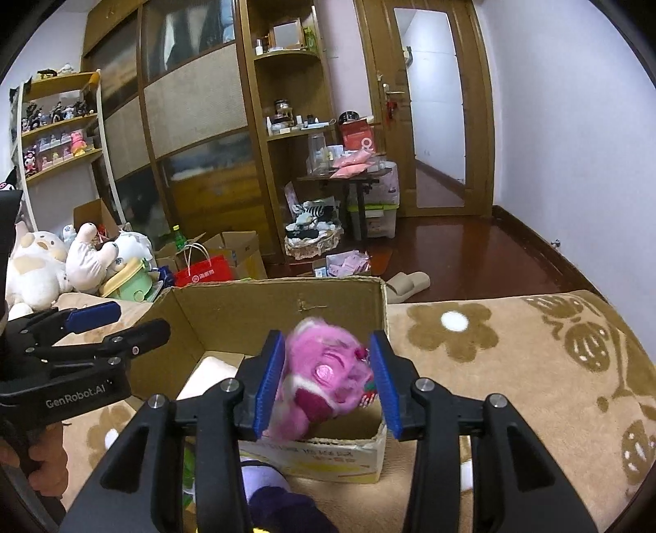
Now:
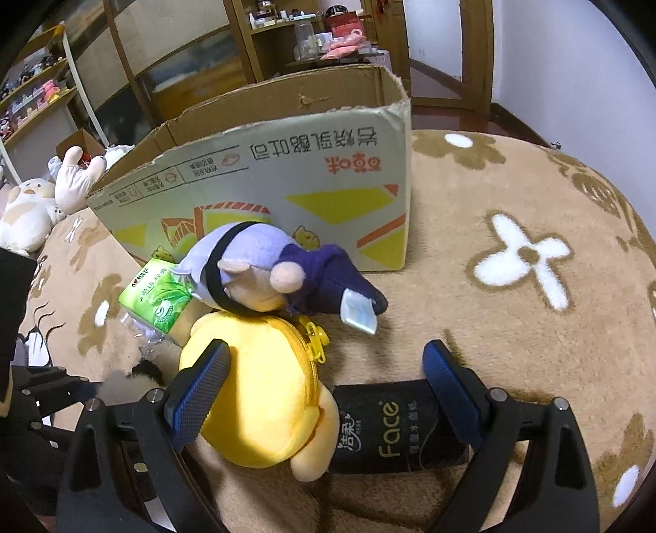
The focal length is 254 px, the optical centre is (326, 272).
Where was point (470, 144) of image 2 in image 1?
[464, 324]
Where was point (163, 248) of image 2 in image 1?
hidden
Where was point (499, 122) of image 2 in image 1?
[500, 225]
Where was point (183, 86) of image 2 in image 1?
[199, 181]
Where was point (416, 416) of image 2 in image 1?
out of view
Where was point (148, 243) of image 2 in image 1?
hidden
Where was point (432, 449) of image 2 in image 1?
out of view
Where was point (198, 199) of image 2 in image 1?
hidden
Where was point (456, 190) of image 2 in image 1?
hidden
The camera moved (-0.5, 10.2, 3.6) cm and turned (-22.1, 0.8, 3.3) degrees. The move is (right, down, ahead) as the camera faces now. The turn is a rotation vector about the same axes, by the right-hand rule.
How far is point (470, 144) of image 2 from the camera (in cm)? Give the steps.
Same point in image 1: (464, 324)
Lens distortion: too large to triangulate
Estimated depth ≈ 24.1 cm
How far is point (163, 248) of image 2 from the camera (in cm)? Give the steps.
Same point in image 1: hidden, so can't triangulate
Estimated depth ≈ 17.3 cm
